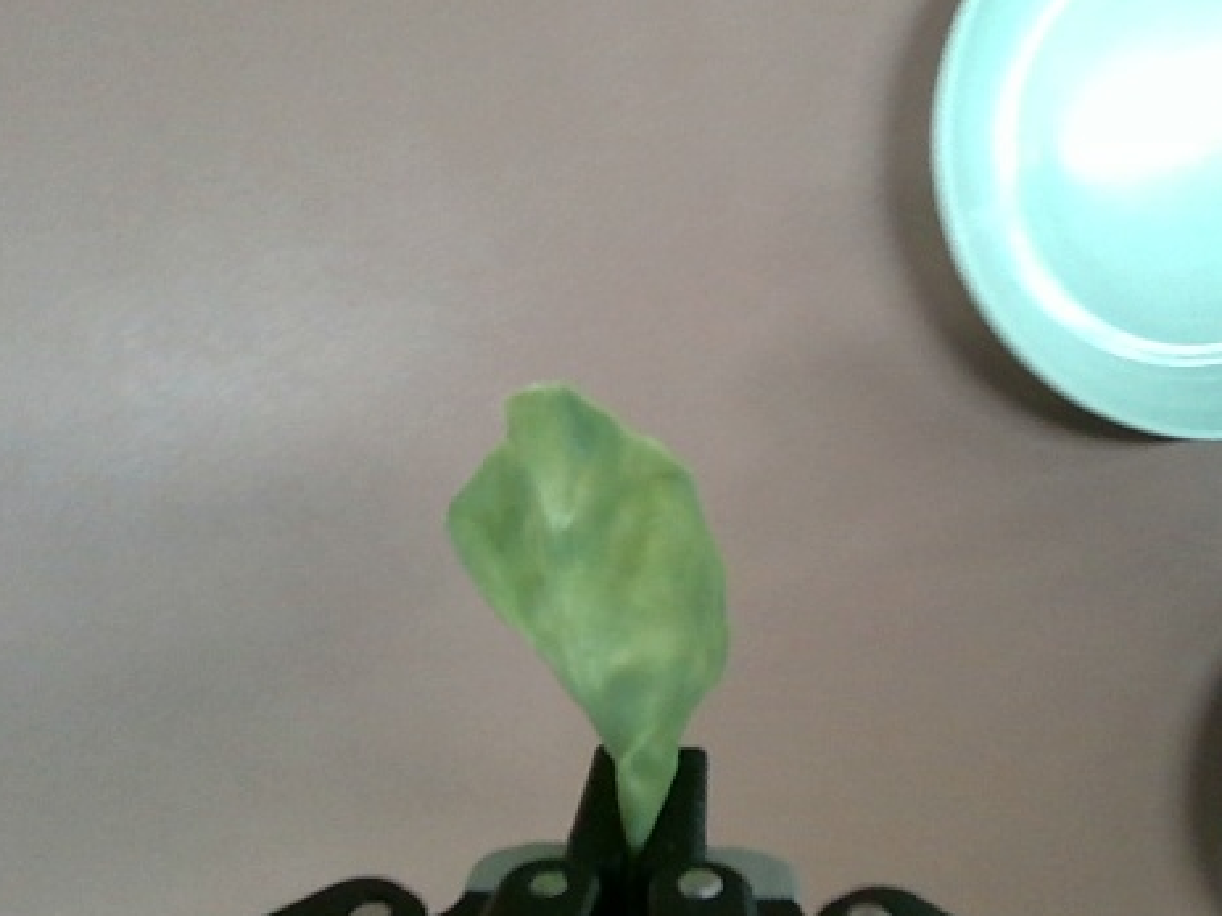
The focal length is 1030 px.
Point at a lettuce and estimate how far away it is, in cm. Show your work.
Location: (595, 587)
Edges: (507, 401), (690, 716)
Apparent size = √((690 - 507)² + (716 - 401)²) = 364 px
Actual size ≈ 5.2 cm
Depth = focal length · actual size / apparent size = 1030 · 5.2 / 364 = 14.7 cm
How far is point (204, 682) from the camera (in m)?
0.361
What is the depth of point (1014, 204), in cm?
32.9
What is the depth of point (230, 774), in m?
0.367
